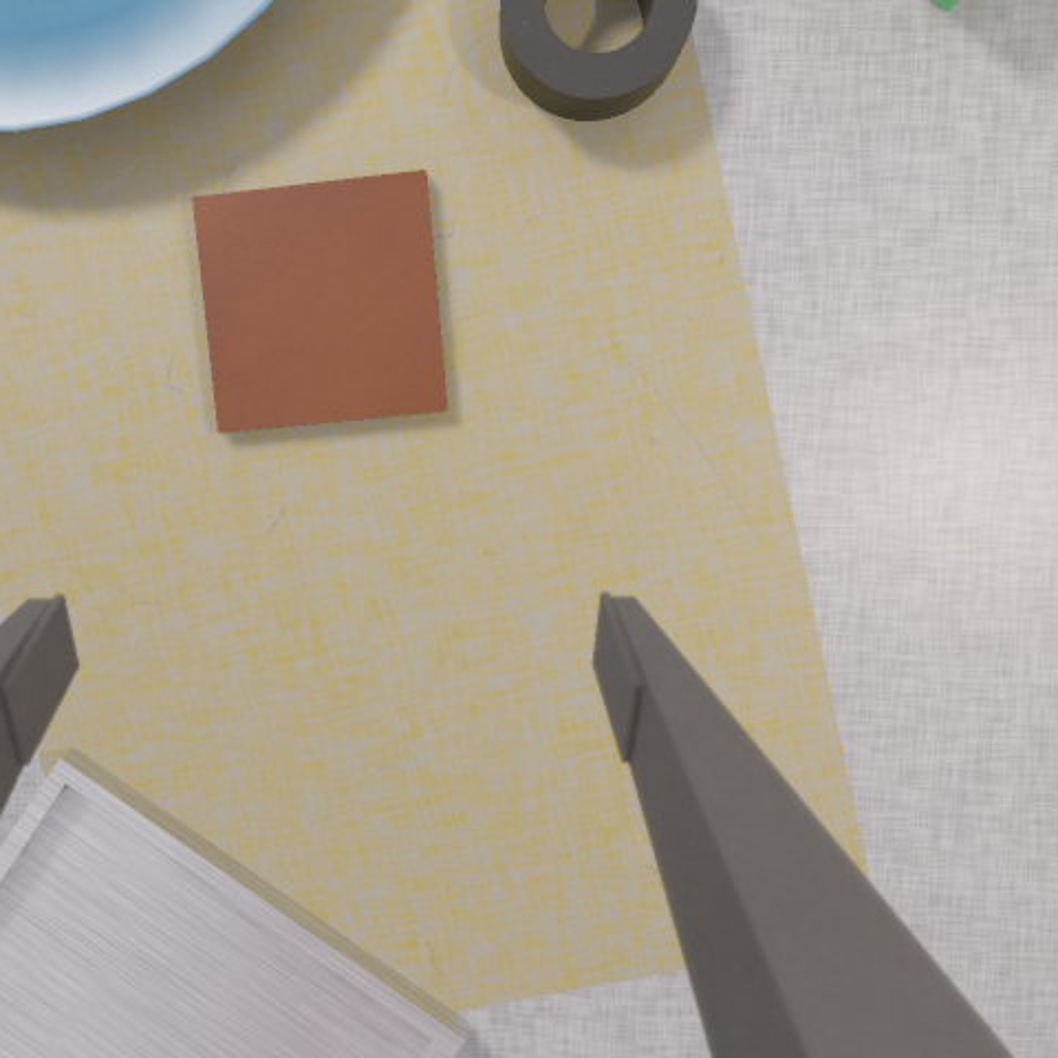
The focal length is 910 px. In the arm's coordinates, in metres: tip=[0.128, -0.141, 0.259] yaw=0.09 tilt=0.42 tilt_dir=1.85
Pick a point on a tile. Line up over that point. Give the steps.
Tile: at (320, 303)
Going straight down, the gripper lands at: (417, 526)
Offset right in the image ≈ -0.031 m
Offset up in the image ≈ 0.073 m
Image right, in the arm's axes = (cos(yaw), sin(yaw)) = (cos(0.09), sin(0.09)) = (0.996, 0.090)
Image up, in the arm's axes = (-sin(yaw), cos(yaw)) = (-0.090, 0.996)
Move = offset right × image right + offset up × image up = -0.031 × (0.996, 0.090) + 0.073 × (-0.090, 0.996) = (-0.037, 0.070) m
Goal = tip + move = (0.128, -0.141) + (-0.037, 0.070) = (0.091, -0.071) m
Length of the move = √((-0.037)² + 0.070²) = 0.079 m
Lined up to begin with (within 0.02 m)? 0.079 ≥ 0.02, so no
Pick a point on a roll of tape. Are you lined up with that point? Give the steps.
Roll of tape: at (591, 76)
Going straight down, the gripper lands at: (417, 526)
Offset right in the image ≈ 0.053 m
Offset up in the image ≈ 0.136 m
Image right, in the arm's axes = (cos(yaw), sin(yaw)) = (cos(0.09), sin(0.09)) = (0.996, 0.090)
Image up, in the arm's axes = (-sin(yaw), cos(yaw)) = (-0.090, 0.996)
Move = offset right × image right + offset up × image up = 0.053 × (0.996, 0.090) + 0.136 × (-0.090, 0.996) = (0.041, 0.140) m
Goal = tip + move = (0.128, -0.141) + (0.041, 0.140) = (0.169, -0.001) m
Length of the move = √(0.041² + 0.140²) = 0.146 m
Lined up (within 0.02 m)? 0.146 ≥ 0.02, so no
